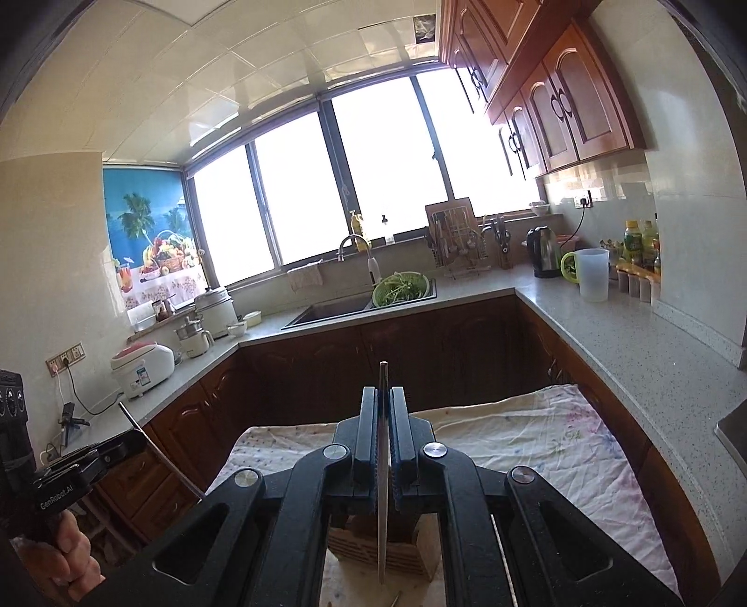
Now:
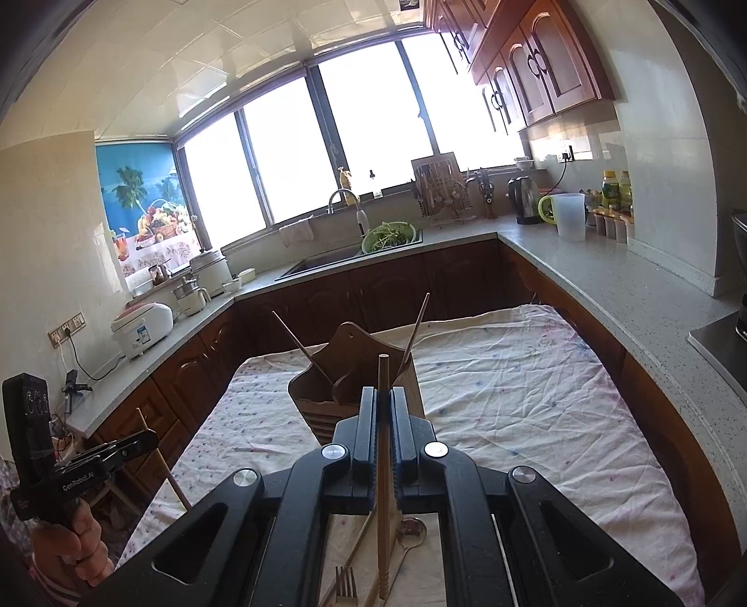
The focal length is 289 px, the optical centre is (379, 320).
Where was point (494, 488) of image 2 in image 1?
on the gripper
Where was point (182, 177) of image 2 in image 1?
[191, 208]
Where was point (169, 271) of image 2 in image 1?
[173, 307]
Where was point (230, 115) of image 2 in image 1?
[241, 147]
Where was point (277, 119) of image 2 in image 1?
[288, 155]
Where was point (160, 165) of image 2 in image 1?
[169, 194]
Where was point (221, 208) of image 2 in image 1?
[228, 244]
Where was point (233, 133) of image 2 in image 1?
[244, 167]
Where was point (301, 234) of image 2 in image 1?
[310, 278]
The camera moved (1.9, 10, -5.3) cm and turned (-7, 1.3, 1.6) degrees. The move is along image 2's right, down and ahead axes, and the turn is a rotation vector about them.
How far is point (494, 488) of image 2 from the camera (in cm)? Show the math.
In image 1: it moves with the camera, so can't triangulate
Estimated depth: about 6.1 cm
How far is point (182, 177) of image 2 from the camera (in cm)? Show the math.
In image 1: (191, 208)
Lens distortion: too large to triangulate
Estimated depth: about 183.8 cm
